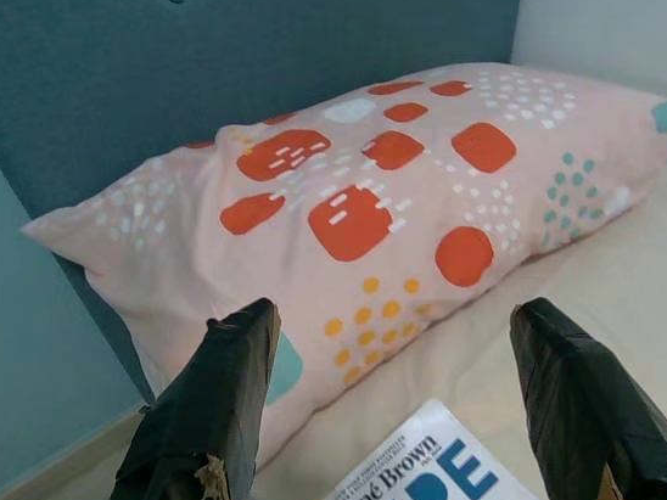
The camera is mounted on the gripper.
Q: checking depth order, point (175,459) or point (246,208) nearer the camera?
A: Point (175,459).
Q: distance from camera to point (173,324)?
A: 0.400m.
Q: What's the camera's distance to point (486,222)?
A: 0.441m.
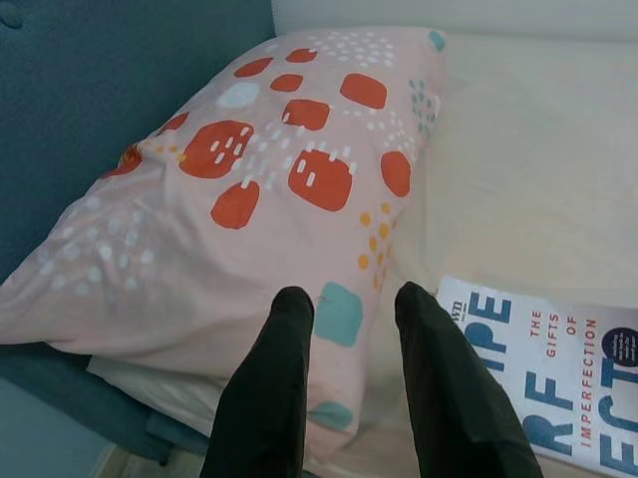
Q: checking depth order, point (292,274) or point (527,106) nearer the camera?
A: Point (292,274).
Q: distance from camera to point (485,401)?
A: 0.065m.
Q: What's the camera's distance to point (311,443)?
A: 0.368m.
